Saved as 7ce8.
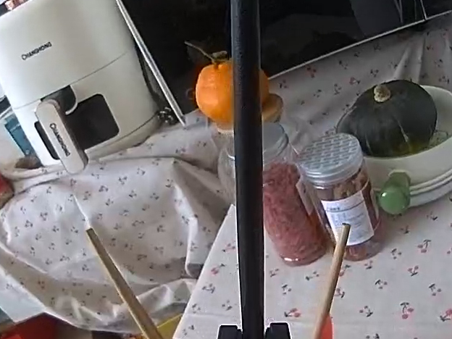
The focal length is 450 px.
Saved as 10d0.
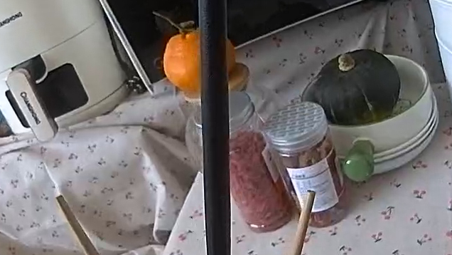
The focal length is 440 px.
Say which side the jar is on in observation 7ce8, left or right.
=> right
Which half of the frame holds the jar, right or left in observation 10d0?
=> right
